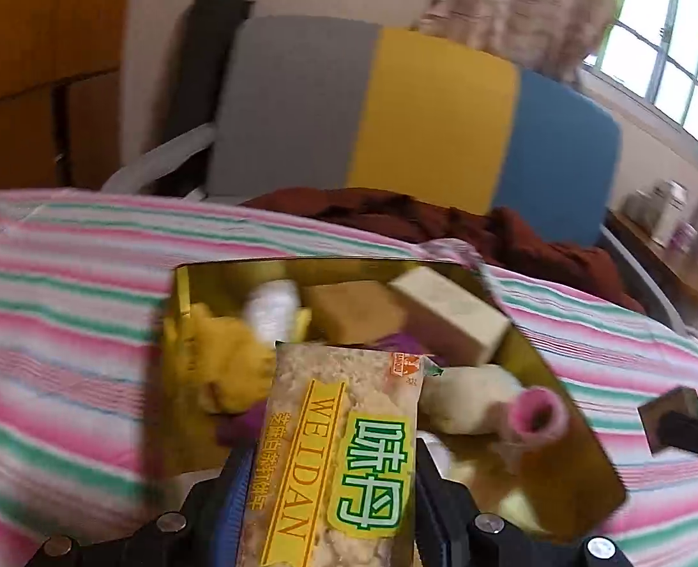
| the spot at pixel (375, 105) camera range | 36.4 inches. |
| camera range to the spot at pixel (419, 86) | 35.6 inches. |
| the spot at pixel (387, 99) depth from viewpoint | 36.2 inches. |
| farther object (the spot at pixel (132, 61) | the spot at pixel (619, 365)) | The spot at pixel (132, 61). |
| estimated 3D distance, the spot at pixel (357, 324) to the spot at pixel (375, 105) | 31.4 inches. |
| the spot at pixel (357, 324) camera depth | 11.7 inches. |
